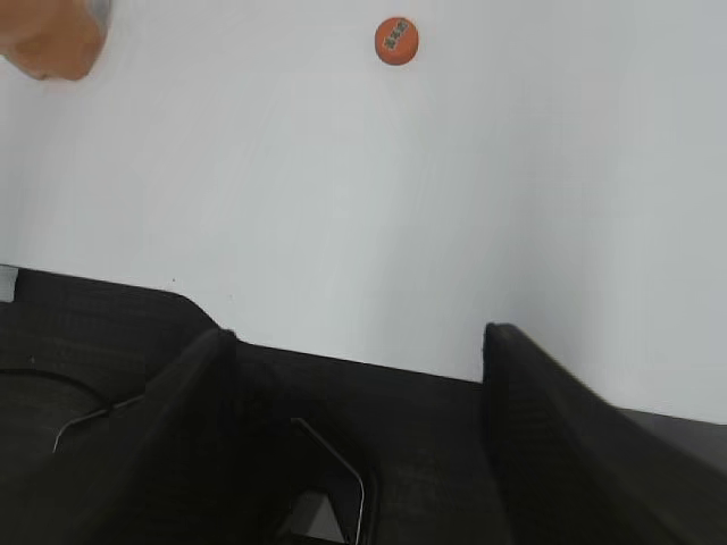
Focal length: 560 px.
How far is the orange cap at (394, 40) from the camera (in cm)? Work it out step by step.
Real span ≈ 2.9 cm
Endpoints: (375, 40), (418, 40)
Apparent span = 418 - 375 = 43 px
Distance = focal length × real span / apparent span = 560 × 2.9 / 43 = 37.8 cm
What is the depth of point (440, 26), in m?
0.385
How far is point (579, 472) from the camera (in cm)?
7.3
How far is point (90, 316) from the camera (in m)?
0.937
